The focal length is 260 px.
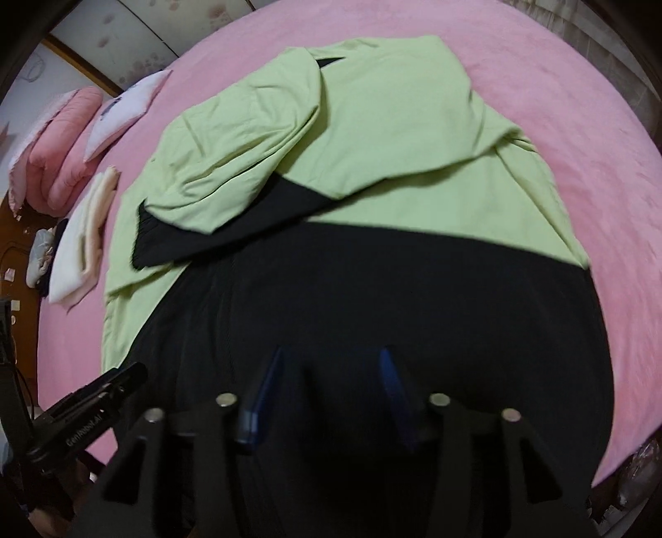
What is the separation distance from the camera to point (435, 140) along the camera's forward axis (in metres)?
0.161

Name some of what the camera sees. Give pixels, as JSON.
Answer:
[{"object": "white pillow", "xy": [124, 112]}, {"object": "rolled pink quilt", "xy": [58, 153]}]

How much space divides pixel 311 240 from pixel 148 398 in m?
0.236

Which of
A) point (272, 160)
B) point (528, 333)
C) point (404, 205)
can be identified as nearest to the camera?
point (528, 333)

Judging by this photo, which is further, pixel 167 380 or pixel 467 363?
pixel 167 380

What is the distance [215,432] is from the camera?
6.0cm

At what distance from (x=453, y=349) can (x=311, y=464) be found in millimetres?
118

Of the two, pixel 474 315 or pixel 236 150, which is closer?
pixel 474 315

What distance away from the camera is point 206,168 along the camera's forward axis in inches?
9.37

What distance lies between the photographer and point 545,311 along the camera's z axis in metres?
0.113

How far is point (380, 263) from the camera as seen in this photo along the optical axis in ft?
0.512

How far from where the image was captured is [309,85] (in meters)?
0.228

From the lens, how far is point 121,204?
30.6cm

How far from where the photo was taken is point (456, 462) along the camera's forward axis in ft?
0.157

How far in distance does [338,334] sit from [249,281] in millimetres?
81

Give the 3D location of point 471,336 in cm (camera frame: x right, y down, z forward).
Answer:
(8.0, 3.1, 12.8)

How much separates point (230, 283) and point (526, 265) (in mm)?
215

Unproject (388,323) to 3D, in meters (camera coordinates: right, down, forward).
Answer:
(0.034, 0.024, 0.146)
